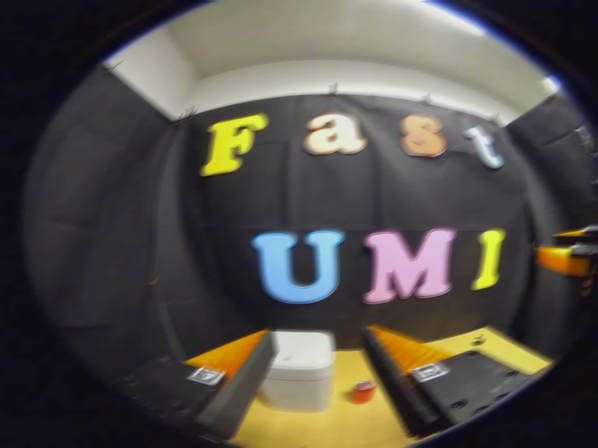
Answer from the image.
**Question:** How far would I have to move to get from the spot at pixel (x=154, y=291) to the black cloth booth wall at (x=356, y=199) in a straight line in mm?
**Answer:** ~953 millimetres

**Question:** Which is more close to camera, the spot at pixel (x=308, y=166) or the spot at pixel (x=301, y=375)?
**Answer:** the spot at pixel (x=301, y=375)

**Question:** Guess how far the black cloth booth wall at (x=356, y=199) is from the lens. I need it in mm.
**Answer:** ~716 millimetres

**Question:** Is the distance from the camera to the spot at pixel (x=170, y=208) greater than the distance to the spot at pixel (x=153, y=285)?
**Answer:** yes

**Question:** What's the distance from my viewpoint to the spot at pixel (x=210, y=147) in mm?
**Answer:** ~827 millimetres

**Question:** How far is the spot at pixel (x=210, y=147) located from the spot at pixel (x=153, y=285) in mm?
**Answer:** ~753 millimetres

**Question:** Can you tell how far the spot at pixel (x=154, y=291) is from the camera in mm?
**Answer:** ~653 millimetres

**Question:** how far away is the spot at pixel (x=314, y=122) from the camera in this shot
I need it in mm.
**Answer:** ~759 millimetres

